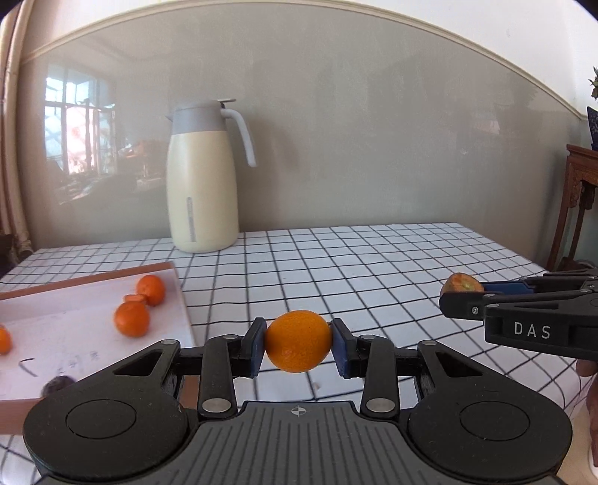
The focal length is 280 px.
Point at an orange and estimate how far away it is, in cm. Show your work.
Location: (298, 341)
Endpoints: (270, 359), (326, 322)
Span in the image = √((326 − 270)² + (359 − 322)²) = 67 px
Actual span ≈ 3.3 cm
Distance = focal length × actual span / span in the image = 280 × 3.3 / 67 = 13.8 cm
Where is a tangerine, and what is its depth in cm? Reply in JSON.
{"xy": [150, 285], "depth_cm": 30.7}
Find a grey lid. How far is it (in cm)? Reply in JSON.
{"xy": [200, 116], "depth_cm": 40.3}
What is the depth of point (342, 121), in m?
0.569
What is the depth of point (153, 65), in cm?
44.0
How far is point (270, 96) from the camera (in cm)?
52.3
